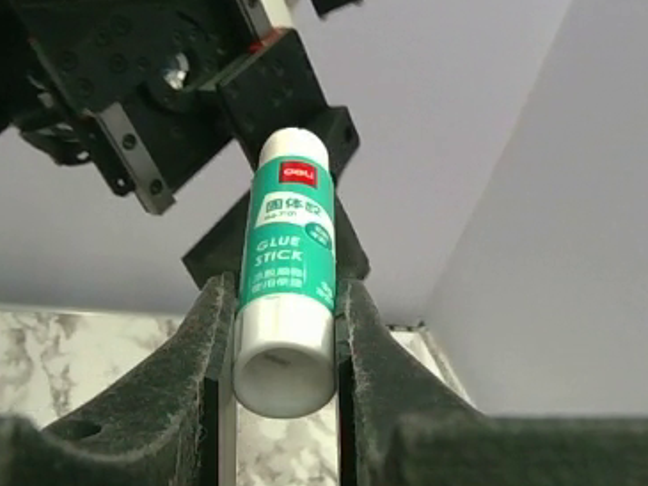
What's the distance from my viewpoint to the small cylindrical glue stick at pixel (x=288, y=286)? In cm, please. 12.5 cm
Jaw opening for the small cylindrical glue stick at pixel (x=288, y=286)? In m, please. 0.018 m
